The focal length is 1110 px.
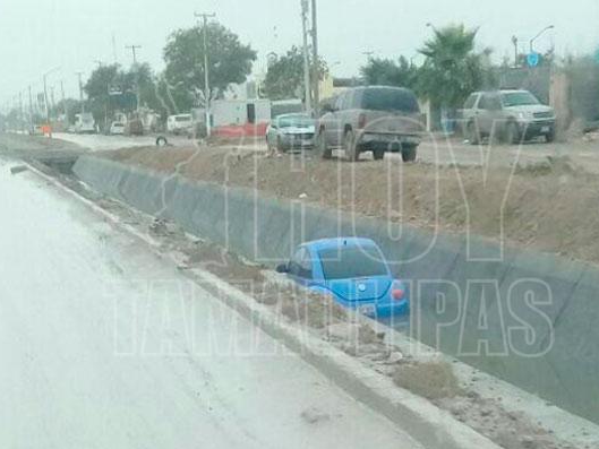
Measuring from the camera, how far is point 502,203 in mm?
16460

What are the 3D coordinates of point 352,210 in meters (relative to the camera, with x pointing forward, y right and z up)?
(21.57, 1.04, 0.26)

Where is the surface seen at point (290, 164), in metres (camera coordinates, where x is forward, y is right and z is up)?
(28.94, -0.23, 1.56)

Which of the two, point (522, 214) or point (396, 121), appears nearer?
point (522, 214)

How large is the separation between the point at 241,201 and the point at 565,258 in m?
15.0

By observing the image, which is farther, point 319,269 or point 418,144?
point 418,144

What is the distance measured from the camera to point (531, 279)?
13237mm

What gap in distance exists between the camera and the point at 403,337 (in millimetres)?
11728

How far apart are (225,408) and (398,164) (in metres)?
15.3

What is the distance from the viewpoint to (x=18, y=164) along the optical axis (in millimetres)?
59079

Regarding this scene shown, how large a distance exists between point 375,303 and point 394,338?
11.2ft

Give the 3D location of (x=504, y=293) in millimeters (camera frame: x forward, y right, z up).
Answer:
(13900, 2594, -874)

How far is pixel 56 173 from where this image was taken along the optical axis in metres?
55.8

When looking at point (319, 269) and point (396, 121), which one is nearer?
point (319, 269)

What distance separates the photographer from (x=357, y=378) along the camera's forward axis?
907 centimetres

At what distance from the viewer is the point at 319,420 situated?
8311mm

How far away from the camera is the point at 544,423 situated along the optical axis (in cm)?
873

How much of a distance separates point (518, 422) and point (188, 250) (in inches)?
466

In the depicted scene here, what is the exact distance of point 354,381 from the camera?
9044mm

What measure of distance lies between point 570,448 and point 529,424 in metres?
0.67

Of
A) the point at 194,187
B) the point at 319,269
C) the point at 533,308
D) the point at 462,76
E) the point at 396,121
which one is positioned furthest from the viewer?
the point at 462,76

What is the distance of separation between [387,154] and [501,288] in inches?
522

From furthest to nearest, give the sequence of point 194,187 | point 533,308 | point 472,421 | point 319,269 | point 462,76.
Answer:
point 462,76 → point 194,187 → point 319,269 → point 533,308 → point 472,421
